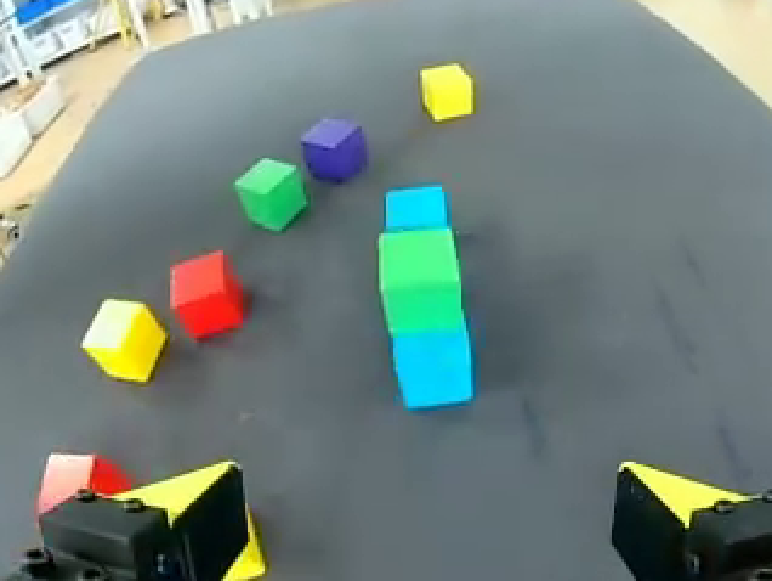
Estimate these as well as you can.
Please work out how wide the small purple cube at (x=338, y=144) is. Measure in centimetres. roughly 4.0 centimetres
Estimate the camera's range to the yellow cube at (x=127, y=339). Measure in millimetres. roughly 219 millimetres
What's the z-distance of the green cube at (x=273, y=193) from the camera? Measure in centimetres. roughly 28.7 centimetres
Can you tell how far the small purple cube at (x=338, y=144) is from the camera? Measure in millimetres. roughly 311 millimetres
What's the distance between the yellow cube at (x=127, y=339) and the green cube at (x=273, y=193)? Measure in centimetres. roughly 12.0 centimetres
